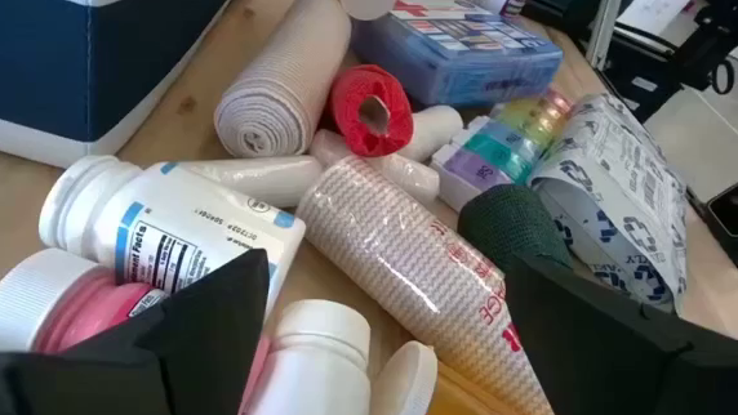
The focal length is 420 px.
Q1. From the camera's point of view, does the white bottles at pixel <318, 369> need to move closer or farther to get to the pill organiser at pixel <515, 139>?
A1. farther

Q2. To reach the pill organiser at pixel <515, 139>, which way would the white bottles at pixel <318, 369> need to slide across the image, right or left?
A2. right

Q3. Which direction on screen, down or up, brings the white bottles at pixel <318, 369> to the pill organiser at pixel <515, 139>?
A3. up

